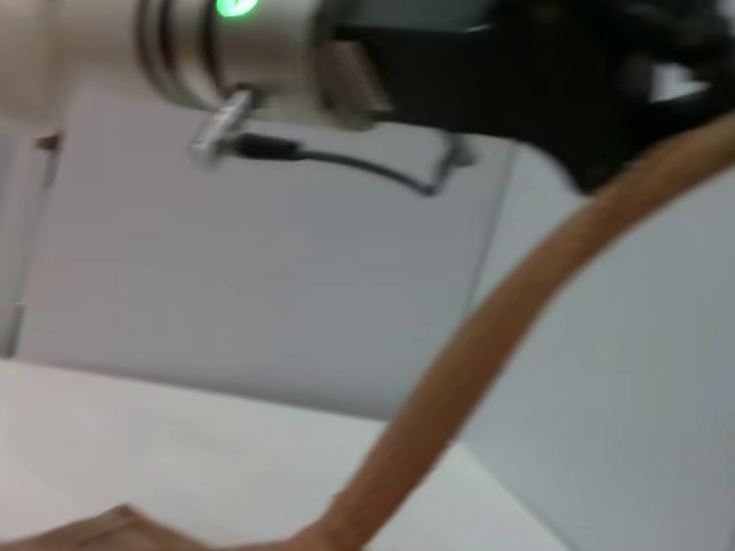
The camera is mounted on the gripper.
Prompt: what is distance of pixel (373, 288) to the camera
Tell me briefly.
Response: Pixel (373, 288) sits about 85.0 centimeters away.

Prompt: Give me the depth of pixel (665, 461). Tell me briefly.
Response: Its depth is about 59.9 centimeters.

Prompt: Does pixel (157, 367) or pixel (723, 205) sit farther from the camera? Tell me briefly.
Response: Pixel (157, 367), it's more distant.

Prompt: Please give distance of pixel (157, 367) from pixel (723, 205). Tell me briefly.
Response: Around 48.8 centimeters.

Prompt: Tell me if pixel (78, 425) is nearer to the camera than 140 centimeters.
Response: yes

